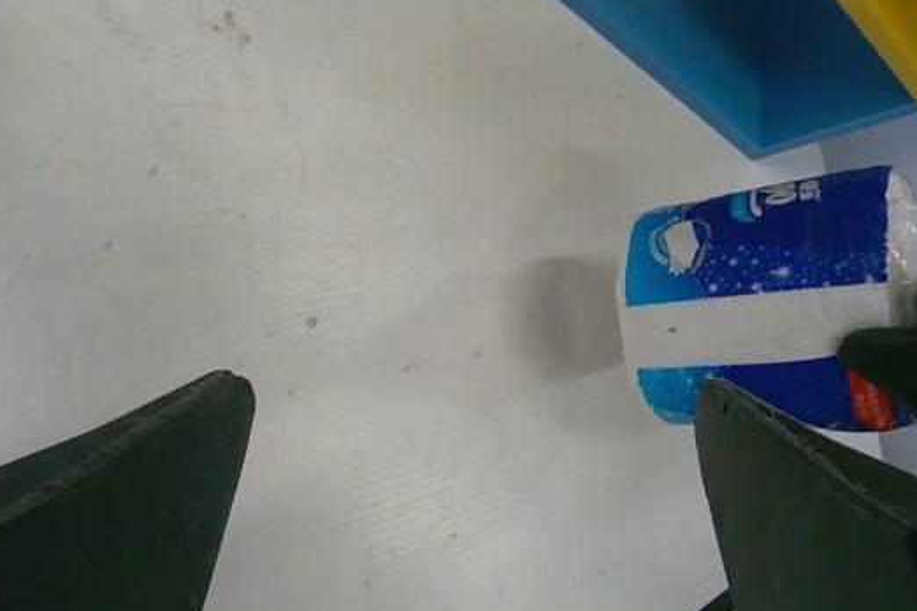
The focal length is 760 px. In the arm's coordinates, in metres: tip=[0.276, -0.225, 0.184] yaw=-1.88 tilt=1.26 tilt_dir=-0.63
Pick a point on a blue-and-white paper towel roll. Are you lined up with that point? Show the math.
Blue-and-white paper towel roll: at (786, 264)
Going straight down, the gripper lands at: (144, 431)
Offset right in the picture ≈ 0.175 m
Offset up in the picture ≈ 0.066 m
Picture right, in the arm's axes = (cos(yaw), sin(yaw)) = (cos(-1.88), sin(-1.88)) = (-0.304, -0.953)
Picture up, in the arm's axes = (-sin(yaw), cos(yaw)) = (0.953, -0.304)
Move = offset right * picture right + offset up * picture up = 0.175 * (-0.304, -0.953) + 0.066 * (0.953, -0.304) = (0.010, -0.187) m
Goal = tip + move = (0.276, -0.225) + (0.010, -0.187) = (0.286, -0.412) m
Length of the move = sqrt(0.010^2 + (-0.187)^2) = 0.187 m
Lined up (within 0.02 m)? 0.187 >= 0.02, so no
